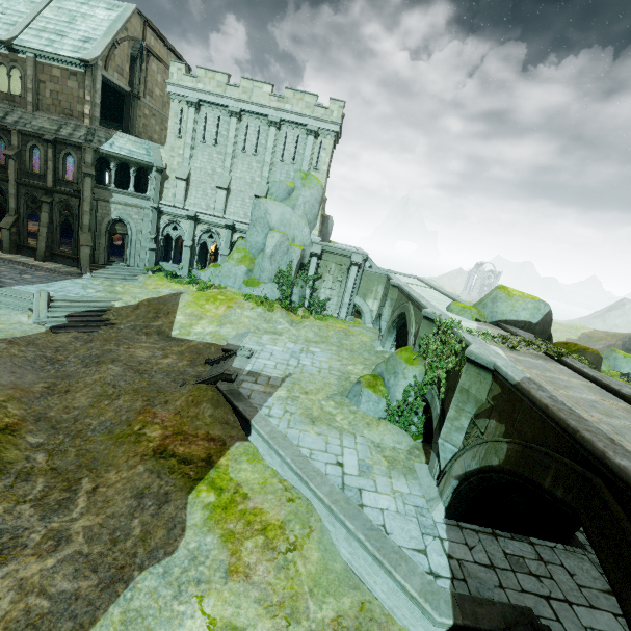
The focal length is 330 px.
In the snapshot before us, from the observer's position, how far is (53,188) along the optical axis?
24806 millimetres

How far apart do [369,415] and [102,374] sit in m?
12.2

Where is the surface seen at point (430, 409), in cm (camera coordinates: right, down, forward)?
(445, 359, 1275)

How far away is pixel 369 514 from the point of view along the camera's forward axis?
9.54 metres

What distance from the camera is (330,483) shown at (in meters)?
10.3

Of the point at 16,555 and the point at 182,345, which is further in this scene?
the point at 182,345

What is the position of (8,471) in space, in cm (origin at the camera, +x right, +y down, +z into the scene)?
(-906, 460, 1002)

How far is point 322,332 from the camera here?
2430 cm

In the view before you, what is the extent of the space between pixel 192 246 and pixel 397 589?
27668 millimetres

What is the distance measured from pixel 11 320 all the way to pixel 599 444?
79.0ft

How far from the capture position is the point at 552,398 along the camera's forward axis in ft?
23.5

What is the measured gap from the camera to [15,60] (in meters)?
24.3

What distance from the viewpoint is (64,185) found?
82.4 ft

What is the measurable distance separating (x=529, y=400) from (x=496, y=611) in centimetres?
490

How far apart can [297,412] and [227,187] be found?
68.2 feet

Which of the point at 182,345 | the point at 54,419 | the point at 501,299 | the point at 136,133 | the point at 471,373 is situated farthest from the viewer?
the point at 136,133

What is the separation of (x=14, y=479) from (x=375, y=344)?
2026 cm

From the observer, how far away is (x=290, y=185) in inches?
1051

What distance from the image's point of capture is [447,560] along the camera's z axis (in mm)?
8609

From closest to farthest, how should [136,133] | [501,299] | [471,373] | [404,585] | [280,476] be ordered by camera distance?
[404,585] → [471,373] → [280,476] → [501,299] → [136,133]

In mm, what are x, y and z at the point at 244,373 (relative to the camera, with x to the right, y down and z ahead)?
(-3400, 2791, 16109)

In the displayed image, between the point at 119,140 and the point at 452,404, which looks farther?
the point at 119,140

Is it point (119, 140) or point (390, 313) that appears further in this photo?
point (119, 140)
